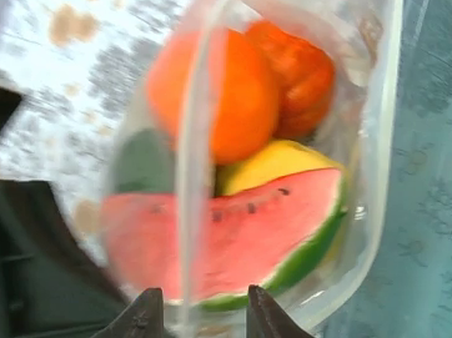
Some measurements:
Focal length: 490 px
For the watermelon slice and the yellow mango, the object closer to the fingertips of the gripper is the watermelon slice.
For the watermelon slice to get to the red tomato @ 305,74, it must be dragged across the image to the right.
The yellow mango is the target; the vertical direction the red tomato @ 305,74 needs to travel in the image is down.
